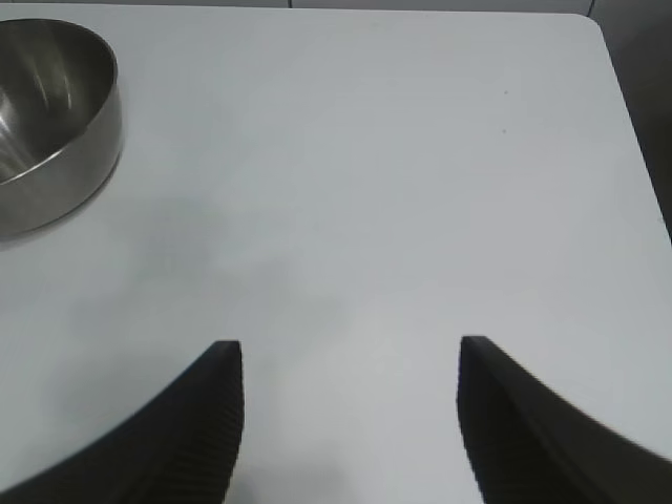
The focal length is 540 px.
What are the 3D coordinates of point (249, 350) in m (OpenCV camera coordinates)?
(-0.058, 0.071, 0.350)

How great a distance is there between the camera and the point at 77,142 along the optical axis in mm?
366

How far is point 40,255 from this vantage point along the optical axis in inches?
15.80

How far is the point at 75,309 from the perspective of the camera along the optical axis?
371 millimetres

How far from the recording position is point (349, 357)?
0.35m

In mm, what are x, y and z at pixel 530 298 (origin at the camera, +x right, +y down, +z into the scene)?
(132, 40, 373)

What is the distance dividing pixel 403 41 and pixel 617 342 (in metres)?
0.39

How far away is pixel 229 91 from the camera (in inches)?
20.90

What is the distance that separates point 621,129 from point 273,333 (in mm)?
361

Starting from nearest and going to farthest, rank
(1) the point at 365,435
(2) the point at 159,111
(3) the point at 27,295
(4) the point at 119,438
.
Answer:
(4) the point at 119,438 < (1) the point at 365,435 < (3) the point at 27,295 < (2) the point at 159,111

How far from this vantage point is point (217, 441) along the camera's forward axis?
10.0 centimetres

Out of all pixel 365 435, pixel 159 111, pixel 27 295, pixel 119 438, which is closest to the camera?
pixel 119 438

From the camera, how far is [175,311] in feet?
1.21

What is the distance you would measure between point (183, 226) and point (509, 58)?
377 mm

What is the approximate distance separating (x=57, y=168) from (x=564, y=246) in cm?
36.3

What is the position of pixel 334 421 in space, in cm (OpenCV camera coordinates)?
(-0.3, 10.7, 31.9)

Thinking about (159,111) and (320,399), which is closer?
(320,399)

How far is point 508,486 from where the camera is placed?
0.09 m

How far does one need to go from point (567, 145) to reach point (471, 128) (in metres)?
0.08

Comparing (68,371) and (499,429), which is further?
(68,371)

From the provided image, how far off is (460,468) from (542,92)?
14.69 inches

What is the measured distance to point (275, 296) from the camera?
37.6 cm
